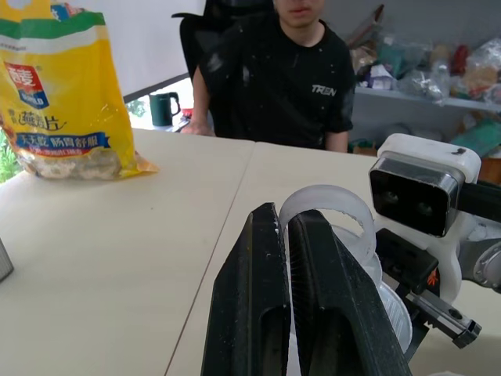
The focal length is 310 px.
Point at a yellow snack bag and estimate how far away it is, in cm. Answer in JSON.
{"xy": [59, 94], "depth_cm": 41.8}
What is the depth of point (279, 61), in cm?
91.0
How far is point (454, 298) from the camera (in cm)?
18.2
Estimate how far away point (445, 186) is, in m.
0.143
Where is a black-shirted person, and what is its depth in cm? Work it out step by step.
Pixel: (273, 74)
Edge pixels: (200, 60), (354, 79)
Apparent span = √((354 - 200)² + (79 - 60)²) = 155 px
Physical span ≈ 50.1 cm
Depth = focal length · physical span / apparent span = 310 · 50.1 / 155 = 100.2 cm
